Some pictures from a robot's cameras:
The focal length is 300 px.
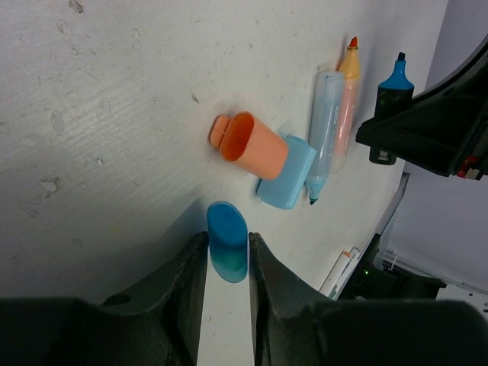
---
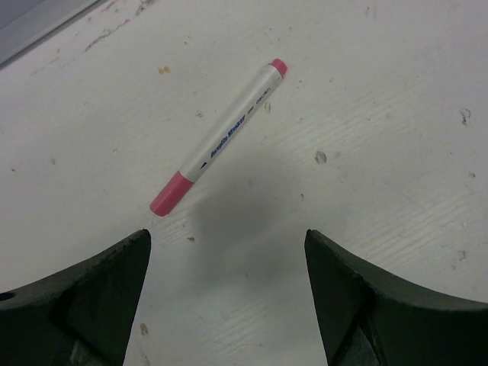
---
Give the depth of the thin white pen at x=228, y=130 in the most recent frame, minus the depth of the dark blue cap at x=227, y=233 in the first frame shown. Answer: 5.1 cm
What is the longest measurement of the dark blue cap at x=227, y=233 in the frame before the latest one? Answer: 3.8 cm
